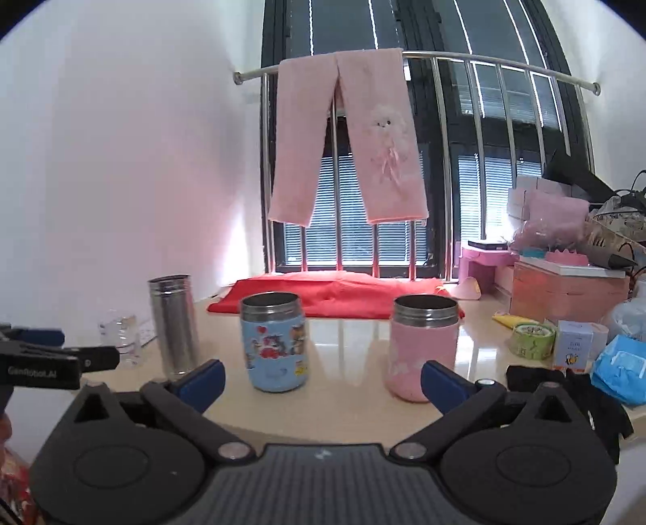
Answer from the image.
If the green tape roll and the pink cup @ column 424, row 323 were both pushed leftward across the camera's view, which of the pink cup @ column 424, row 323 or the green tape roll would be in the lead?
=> The pink cup.
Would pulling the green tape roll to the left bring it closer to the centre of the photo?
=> Yes.
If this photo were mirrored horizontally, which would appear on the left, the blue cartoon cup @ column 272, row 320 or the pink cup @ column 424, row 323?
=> The pink cup.
